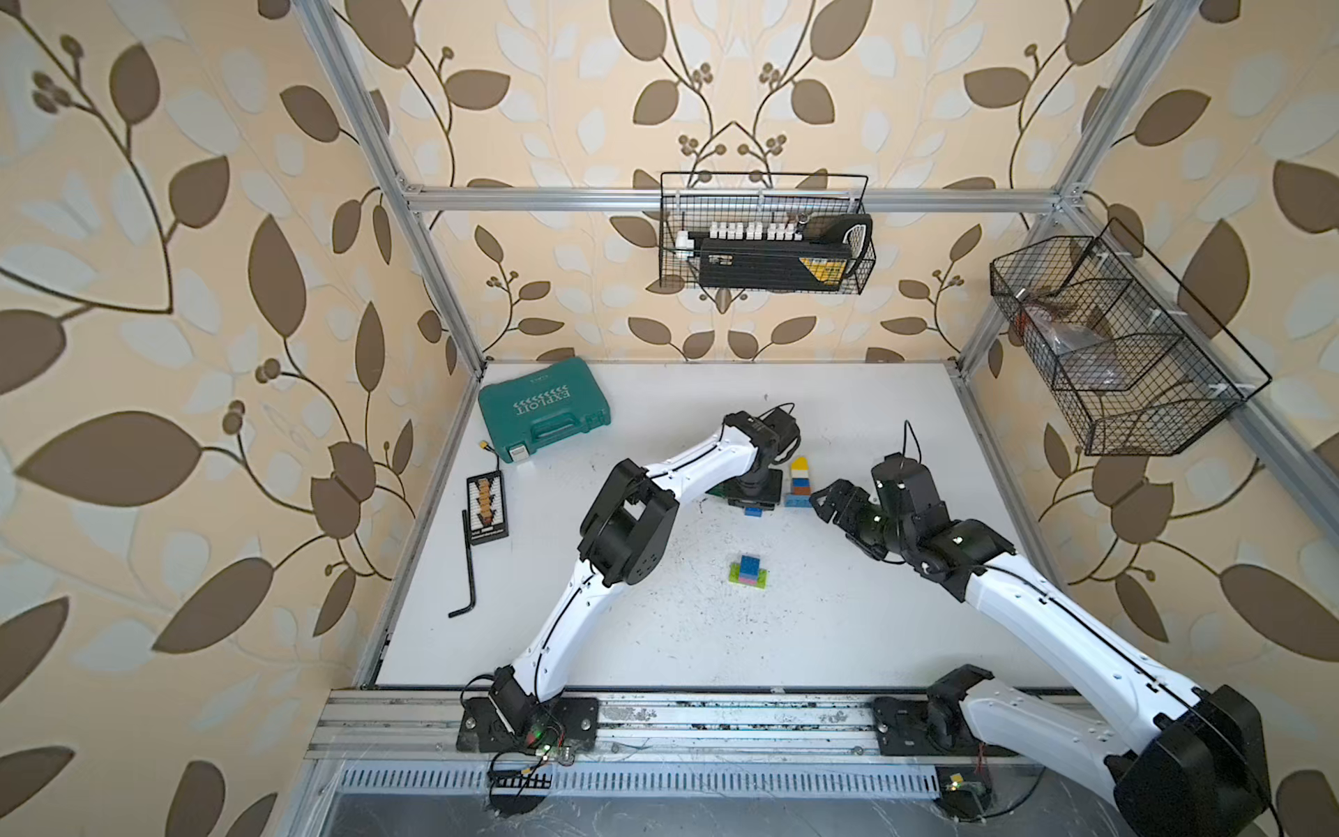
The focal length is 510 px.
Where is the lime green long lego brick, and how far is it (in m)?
(762, 582), 0.894 m
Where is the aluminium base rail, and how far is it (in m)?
(742, 743), 0.744 m
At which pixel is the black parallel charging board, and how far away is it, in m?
(490, 508), 0.970 m
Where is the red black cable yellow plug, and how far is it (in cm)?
(498, 468), 103.6 cm
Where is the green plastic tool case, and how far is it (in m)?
(529, 414), 1.073 m
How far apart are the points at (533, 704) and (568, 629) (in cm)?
10.8
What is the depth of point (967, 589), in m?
0.55
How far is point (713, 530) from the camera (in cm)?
96.0
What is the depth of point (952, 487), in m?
1.02
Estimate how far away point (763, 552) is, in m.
0.93
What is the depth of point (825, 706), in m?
0.78
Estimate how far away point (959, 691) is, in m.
0.65
